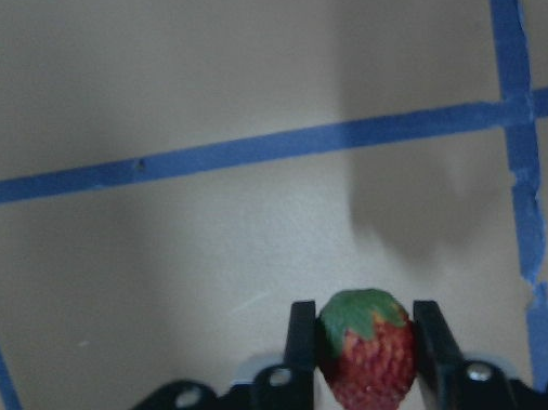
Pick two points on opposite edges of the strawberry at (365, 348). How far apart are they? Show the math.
Actual size ~ 2.6 cm
Endpoints: (318, 348), (415, 348)
Size in the image = 415 - 318 = 97 px
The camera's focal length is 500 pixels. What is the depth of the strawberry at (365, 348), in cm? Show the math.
Distance from the camera = focal length * actual size / size in the image = 500 * 2.6 / 97 = 13.4 cm
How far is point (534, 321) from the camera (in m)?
0.18
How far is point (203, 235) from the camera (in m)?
0.20
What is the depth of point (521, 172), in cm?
16.9
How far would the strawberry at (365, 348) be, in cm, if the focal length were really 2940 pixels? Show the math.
Distance from the camera = focal length * actual size / size in the image = 2940 * 2.6 / 97 = 78.8 cm
